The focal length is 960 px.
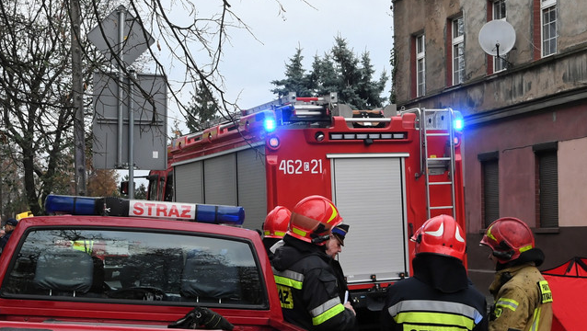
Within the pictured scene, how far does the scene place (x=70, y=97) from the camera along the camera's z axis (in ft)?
33.5

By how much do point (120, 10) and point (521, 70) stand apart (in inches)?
645

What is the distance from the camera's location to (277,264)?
5980mm

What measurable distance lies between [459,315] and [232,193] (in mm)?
7062

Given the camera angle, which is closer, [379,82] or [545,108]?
[545,108]

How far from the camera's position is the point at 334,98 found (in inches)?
434

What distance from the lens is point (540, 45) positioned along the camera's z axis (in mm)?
21649

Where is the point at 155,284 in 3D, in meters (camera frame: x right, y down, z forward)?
(-0.77, 0.68, 5.52)

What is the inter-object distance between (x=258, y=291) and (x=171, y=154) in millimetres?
8873

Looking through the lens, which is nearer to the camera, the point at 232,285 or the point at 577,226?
the point at 232,285

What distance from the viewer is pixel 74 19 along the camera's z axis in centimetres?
716

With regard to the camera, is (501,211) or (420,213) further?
(501,211)

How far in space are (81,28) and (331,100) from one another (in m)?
4.07

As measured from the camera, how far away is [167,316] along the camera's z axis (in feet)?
17.6

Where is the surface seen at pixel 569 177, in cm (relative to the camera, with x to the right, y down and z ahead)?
(590, 26, 2010)

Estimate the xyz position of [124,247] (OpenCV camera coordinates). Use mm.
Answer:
(-951, 468, 5543)

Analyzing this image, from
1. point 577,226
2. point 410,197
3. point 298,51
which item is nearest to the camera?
point 410,197

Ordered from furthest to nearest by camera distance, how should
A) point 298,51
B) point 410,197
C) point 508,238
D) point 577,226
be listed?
1. point 298,51
2. point 577,226
3. point 410,197
4. point 508,238

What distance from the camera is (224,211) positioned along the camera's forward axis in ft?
20.3

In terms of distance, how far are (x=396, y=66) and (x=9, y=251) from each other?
2411 cm

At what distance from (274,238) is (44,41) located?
8.08 ft

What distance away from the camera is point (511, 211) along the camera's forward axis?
22.5 metres

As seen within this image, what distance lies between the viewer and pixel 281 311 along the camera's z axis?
5737mm
